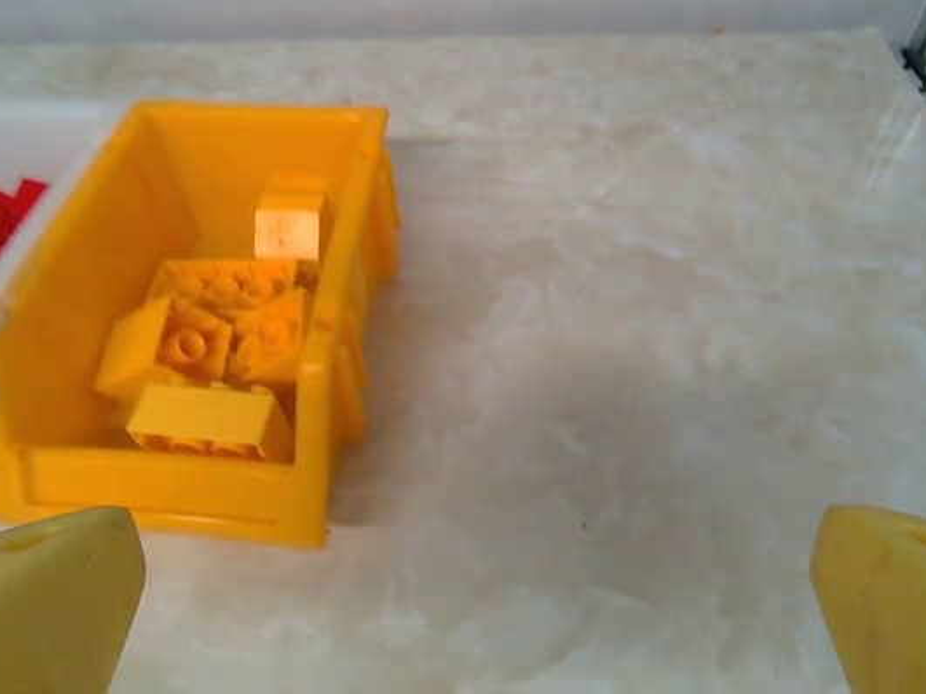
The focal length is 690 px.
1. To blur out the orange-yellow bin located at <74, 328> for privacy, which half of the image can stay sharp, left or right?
right
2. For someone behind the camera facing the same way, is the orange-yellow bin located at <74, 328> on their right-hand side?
no
